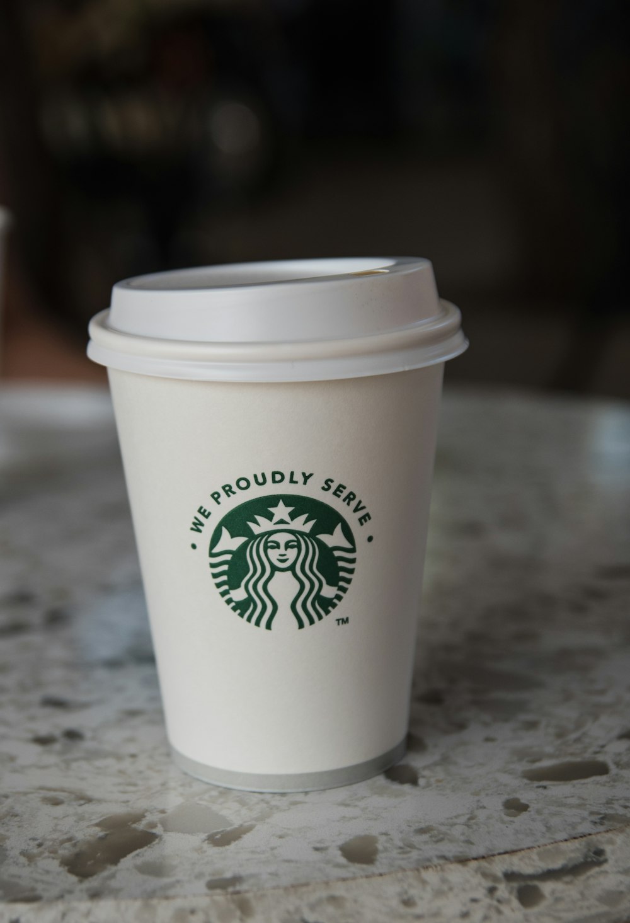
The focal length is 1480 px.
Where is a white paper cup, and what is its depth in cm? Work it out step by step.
Position in the image: (280, 506)
Edge pixels: (276, 266), (288, 790)
Size in pixels = √((288 - 276)² + (790 - 266)²) = 524 px
Actual size ≈ 12.9 cm
Distance from the camera = focal length · actual size / size in pixels = 1480 · 12.9 / 524 = 36.4 cm
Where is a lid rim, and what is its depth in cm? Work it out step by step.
Position in the image: (281, 355)
Edge pixels: (91, 358), (467, 344)
Size in pixels = √((467 - 91)² + (358 - 344)²) = 376 px
Actual size ≈ 8.8 cm
Distance from the camera = focal length · actual size / size in pixels = 1480 · 8.8 / 376 = 34.6 cm
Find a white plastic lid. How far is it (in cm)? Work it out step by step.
Position in the image: (278, 321)
Edge pixels: (91, 329), (458, 313)
Size in pixels = √((458 - 91)² + (329 - 313)²) = 367 px
Actual size ≈ 8.6 cm
Distance from the camera = focal length · actual size / size in pixels = 1480 · 8.6 / 367 = 34.7 cm
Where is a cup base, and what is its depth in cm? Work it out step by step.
Position in the image: (289, 778)
Edge pixels: (184, 771), (401, 758)
Size in pixels = √((401 - 184)² + (771 - 758)²) = 217 px
Actual size ≈ 5.6 cm
Distance from the camera = focal length · actual size / size in pixels = 1480 · 5.6 / 217 = 38.2 cm
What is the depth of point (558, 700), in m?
0.417
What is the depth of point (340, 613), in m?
0.371
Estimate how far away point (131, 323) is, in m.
0.362
